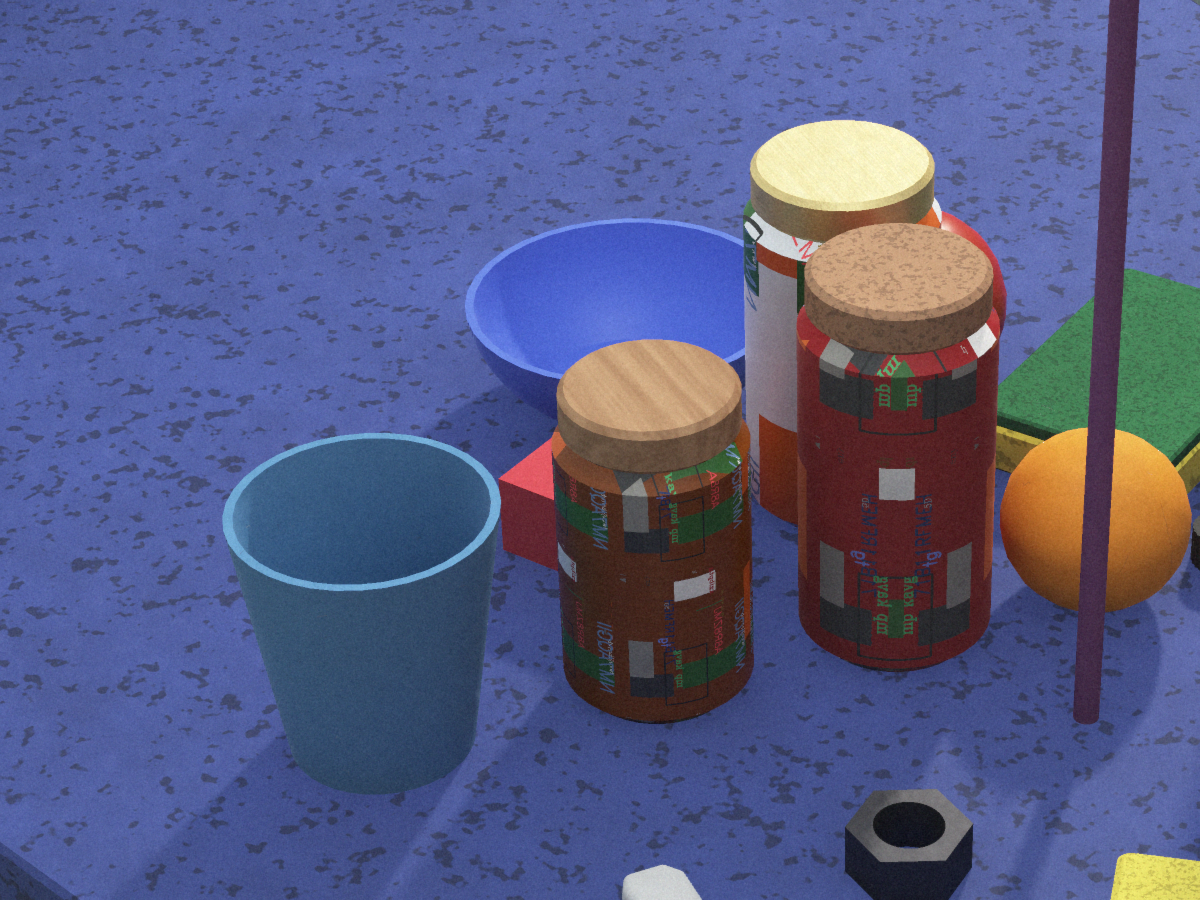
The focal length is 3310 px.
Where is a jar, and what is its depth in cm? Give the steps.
Pixel: (653, 530)
Opposite edges: (644, 340), (666, 723)
Span in pixels = √((666 − 644)² + (723 − 340)²) = 384 px
Physical span ≈ 11.8 cm
Distance from the camera = focal length × physical span / span in pixels = 3310 × 11.8 / 384 = 101.7 cm
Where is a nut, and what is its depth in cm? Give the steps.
Pixel: (908, 828)
Opposite edges: (845, 844), (972, 844)
Span in pixels = 972 − 845 = 127 px
Physical span ≈ 3.7 cm
Distance from the camera = focal length × physical span / span in pixels = 3310 × 3.7 / 127 = 96.4 cm
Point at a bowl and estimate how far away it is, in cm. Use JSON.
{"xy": [605, 299], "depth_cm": 121.5}
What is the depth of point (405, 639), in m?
0.964
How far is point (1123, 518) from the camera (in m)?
1.033
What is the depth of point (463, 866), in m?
0.976
